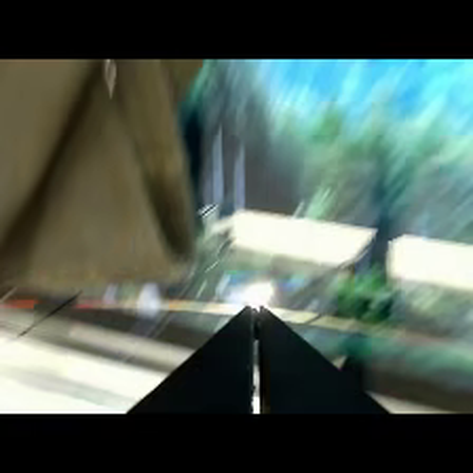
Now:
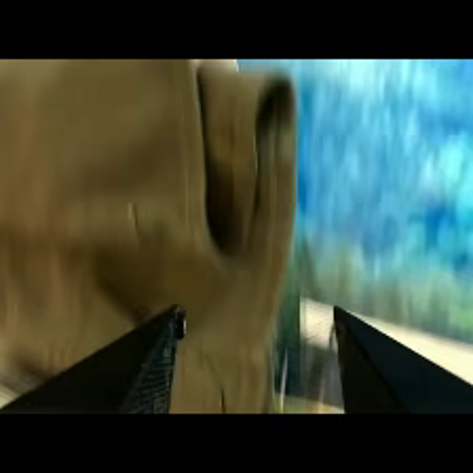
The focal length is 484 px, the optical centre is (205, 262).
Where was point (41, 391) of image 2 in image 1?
on the gripper
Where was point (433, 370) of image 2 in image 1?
on the gripper
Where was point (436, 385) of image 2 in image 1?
on the gripper
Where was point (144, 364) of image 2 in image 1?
on the gripper
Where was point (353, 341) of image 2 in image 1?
on the gripper
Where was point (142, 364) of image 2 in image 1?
on the gripper
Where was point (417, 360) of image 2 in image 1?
on the gripper
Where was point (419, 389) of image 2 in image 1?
on the gripper
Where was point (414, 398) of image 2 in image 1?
on the gripper
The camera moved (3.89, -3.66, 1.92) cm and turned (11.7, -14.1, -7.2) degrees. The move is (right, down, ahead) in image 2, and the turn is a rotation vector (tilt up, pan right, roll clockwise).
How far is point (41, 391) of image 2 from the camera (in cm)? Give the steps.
Same point in image 1: it moves with the camera, so can't triangulate
Depth ≈ 10.6 cm
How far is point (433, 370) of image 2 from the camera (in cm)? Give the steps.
Same point in image 1: it moves with the camera, so can't triangulate
Depth ≈ 11.6 cm
